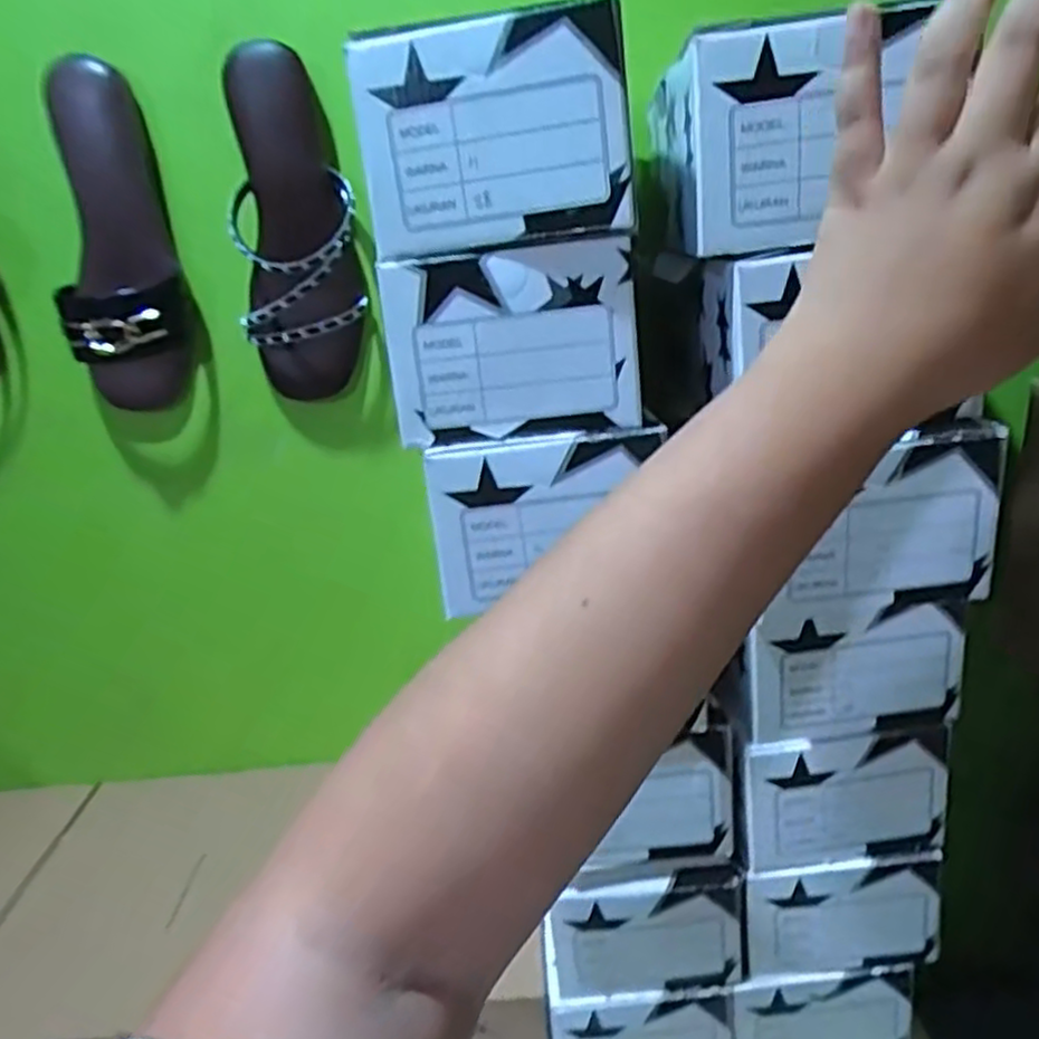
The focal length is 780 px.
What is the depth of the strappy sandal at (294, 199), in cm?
57.3
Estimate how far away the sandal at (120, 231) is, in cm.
56.8
